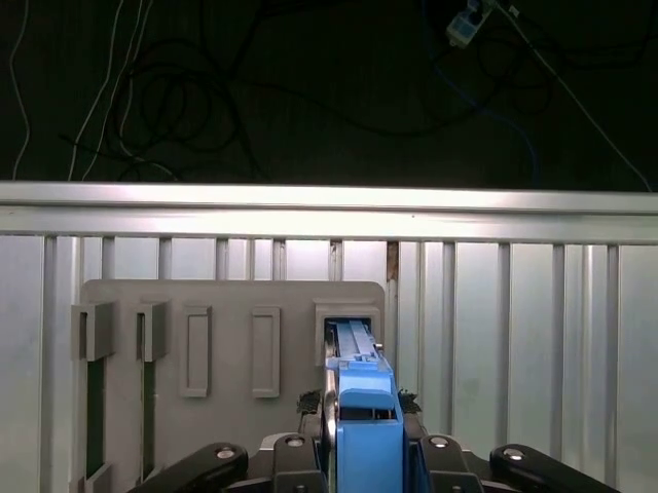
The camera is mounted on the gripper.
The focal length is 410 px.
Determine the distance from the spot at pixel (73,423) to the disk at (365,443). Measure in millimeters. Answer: 252 millimeters
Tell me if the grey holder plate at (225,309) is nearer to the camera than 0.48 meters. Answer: Yes
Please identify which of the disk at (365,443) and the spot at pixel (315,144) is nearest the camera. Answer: The disk at (365,443)
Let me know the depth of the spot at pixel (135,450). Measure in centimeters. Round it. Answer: 27 centimeters
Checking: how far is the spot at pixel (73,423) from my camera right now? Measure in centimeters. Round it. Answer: 28 centimeters
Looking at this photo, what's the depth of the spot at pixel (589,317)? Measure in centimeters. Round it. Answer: 29 centimeters
